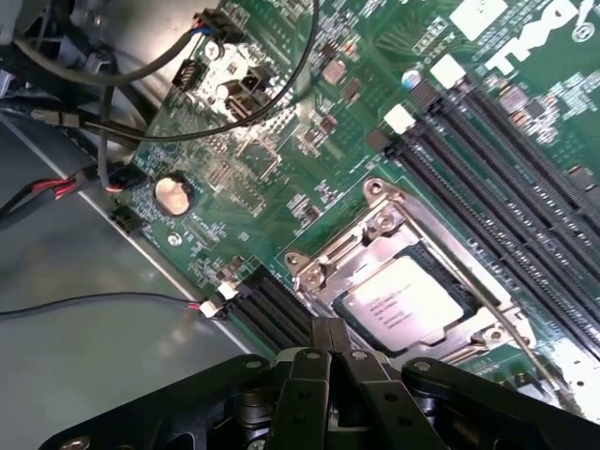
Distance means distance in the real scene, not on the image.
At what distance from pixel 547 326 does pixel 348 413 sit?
10.9 cm

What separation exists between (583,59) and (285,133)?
10.7cm

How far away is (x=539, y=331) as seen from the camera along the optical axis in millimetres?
159

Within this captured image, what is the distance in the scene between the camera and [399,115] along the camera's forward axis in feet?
0.410

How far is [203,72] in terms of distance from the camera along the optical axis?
16.1 centimetres

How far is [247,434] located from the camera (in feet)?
0.332

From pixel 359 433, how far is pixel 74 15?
21.8 cm

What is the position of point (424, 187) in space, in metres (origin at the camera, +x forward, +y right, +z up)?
(0.146, 0.049, 0.017)

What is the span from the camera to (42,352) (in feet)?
0.495

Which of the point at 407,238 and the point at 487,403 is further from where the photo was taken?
the point at 407,238

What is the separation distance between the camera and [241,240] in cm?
19.4

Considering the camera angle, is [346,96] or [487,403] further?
[346,96]

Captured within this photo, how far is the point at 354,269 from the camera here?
0.556ft

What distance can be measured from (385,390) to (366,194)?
0.294ft

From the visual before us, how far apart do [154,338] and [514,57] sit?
0.196 m

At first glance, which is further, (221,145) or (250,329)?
(250,329)

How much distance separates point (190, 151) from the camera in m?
0.182

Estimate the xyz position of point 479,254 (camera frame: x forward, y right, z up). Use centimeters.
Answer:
(15.2, 7.5, -1.0)

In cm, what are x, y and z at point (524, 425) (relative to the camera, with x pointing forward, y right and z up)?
(7.7, 4.8, -4.1)

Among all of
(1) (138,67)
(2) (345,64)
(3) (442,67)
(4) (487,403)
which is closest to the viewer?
(4) (487,403)

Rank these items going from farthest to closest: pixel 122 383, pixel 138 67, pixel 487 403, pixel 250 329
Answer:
1. pixel 250 329
2. pixel 138 67
3. pixel 122 383
4. pixel 487 403

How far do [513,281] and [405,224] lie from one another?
0.166 feet

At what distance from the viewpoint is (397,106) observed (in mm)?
124
